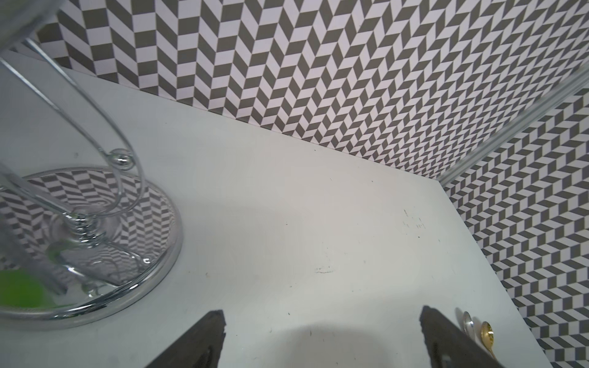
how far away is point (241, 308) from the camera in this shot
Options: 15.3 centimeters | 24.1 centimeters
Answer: 24.1 centimeters
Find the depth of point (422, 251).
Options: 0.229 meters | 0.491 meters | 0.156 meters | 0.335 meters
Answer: 0.491 meters
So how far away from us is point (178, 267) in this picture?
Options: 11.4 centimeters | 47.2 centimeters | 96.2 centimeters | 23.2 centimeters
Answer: 23.2 centimeters
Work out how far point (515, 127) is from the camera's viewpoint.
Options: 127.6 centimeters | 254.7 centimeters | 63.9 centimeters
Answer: 63.9 centimeters
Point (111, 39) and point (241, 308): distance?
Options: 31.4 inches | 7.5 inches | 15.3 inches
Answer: 15.3 inches
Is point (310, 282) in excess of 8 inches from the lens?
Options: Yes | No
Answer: Yes
